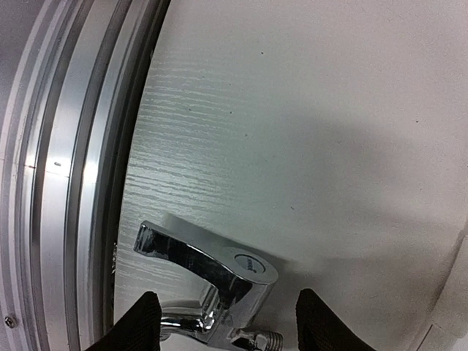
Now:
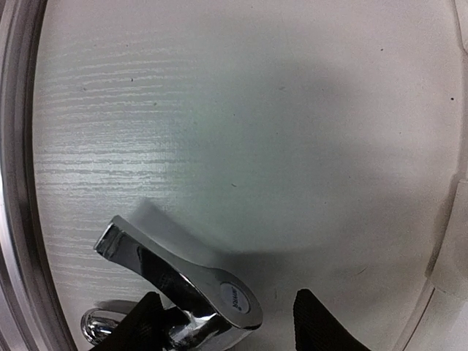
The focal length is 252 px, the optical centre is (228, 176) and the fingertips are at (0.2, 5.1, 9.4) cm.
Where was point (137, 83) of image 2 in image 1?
[234, 116]
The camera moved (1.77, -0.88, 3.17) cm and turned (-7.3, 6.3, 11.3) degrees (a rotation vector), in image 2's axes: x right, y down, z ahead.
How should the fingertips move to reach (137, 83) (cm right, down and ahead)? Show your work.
Match in image 1: (234, 116)
Lens distortion: too large to triangulate
Depth ≈ 9.1 cm
Right of the camera ≈ -3.6 cm
Down from the camera ≈ -3.6 cm
From the fingertips = (right, down, depth) - fingertips = (-3.6, -3.6, 9.1) - (0.2, 5.1, 9.4) = (-3.8, -8.7, -0.3) cm
Is that point where the fingertips would close? no
